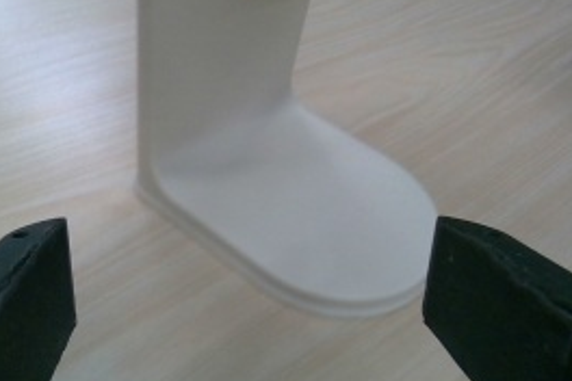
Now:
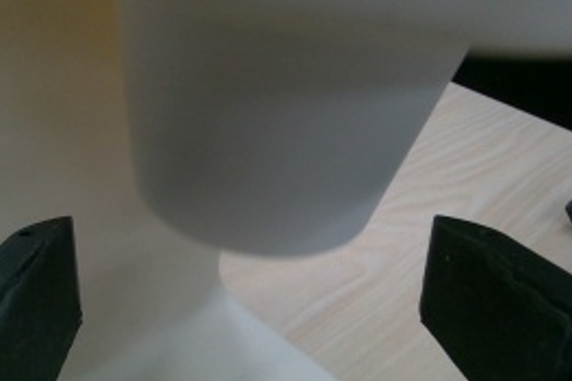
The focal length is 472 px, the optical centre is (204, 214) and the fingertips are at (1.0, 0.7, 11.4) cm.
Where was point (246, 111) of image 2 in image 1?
out of view
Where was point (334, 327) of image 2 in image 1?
[388, 135]
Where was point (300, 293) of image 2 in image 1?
[358, 110]
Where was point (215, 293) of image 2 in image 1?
[287, 100]
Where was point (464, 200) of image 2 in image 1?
[496, 50]
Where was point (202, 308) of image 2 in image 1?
[277, 110]
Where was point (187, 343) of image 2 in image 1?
[267, 137]
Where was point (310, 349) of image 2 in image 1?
[375, 145]
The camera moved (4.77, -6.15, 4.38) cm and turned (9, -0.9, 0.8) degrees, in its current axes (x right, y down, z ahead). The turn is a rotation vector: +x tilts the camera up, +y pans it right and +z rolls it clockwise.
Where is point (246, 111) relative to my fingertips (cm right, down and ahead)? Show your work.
Match in image 1: out of view, so can't triangulate
Depth: about 8.4 cm
Right of the camera = (x - centre x) * depth / focal length = (246 - 204) * 8.4 / 472 = 0.7 cm
Down from the camera = (y - centre y) * depth / focal length = (111 - 214) * 8.4 / 472 = -1.8 cm
Offset = (right, down, depth) - fingertips = (0.7, -1.8, 8.4) - (1.0, 0.7, 11.4) = (-0.3, -2.5, -3.0) cm
Between the fingers? no
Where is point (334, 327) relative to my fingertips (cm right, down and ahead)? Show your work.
Match in image 1: (388, 135)
Lens distortion: small
With the camera's turn undone = (388, 135) rotated by (-9, 0.9, -0.8) degrees = (393, 207)
Disparity in y = 207 - 327 = -120 px
Pixels from centre = 207 - 214 = -7 px
Depth = (focal length * move down - pixels from centre * move ahead) / disparity = (472 * (-6.15) - (-7) * 4.38) / (-120) = (-2902.8 - (-30.66)) / (-120) = -2872.14 / (-120) = 23.9 cm
Right of the camera = (x - centre x) * depth / focal length = (334 - 204) * 23.9 / 472 = 6.6 cm
Down from the camera = (y - centre y) * depth / focal length = (327 - 214) * 23.9 / 472 = 5.7 cm
Offset = (right, down, depth) - fingertips = (6.6, 5.7, 23.9) - (1.0, 0.7, 11.4) = (5.6, 5.0, 12.5) cm
Between the fingers? no
